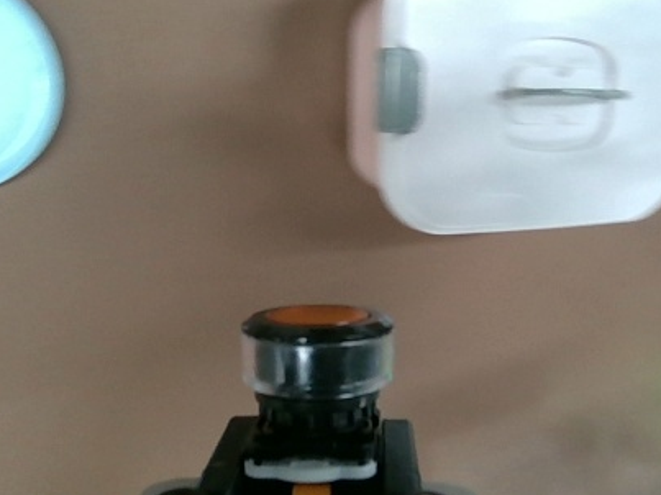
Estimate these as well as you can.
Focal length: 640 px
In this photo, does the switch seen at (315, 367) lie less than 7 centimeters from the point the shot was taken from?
No

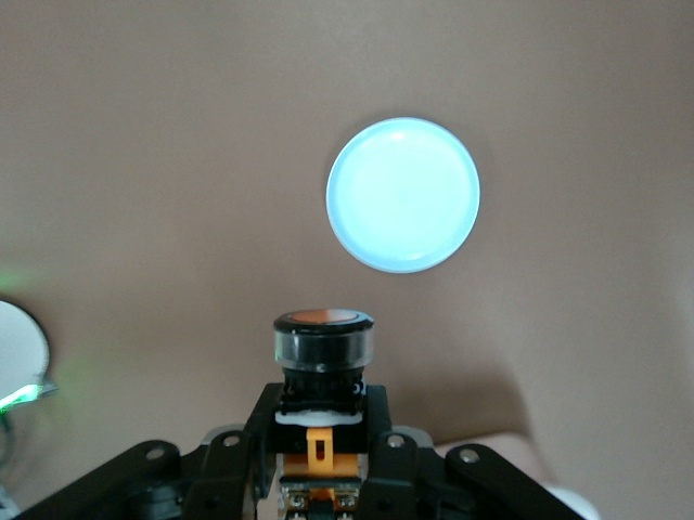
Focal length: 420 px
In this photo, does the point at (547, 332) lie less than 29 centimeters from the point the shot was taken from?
No

